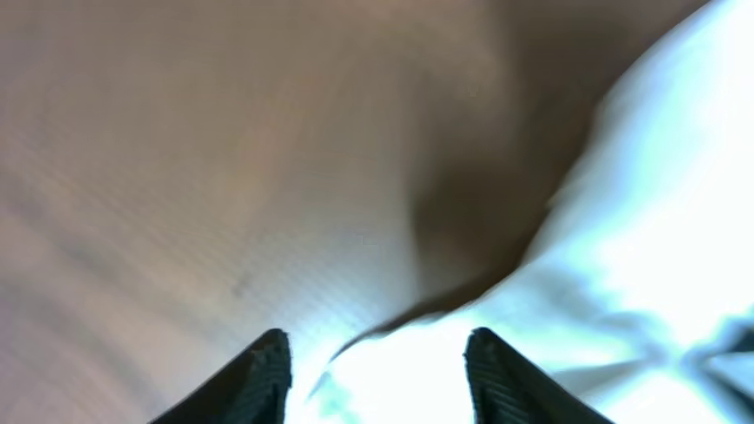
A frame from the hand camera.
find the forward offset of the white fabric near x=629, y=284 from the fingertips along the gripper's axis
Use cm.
8.1 centimetres
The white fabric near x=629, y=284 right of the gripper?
yes
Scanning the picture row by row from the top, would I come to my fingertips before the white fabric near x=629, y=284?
no
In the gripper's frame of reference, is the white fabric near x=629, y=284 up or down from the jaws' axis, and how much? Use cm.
down by 4.1 centimetres
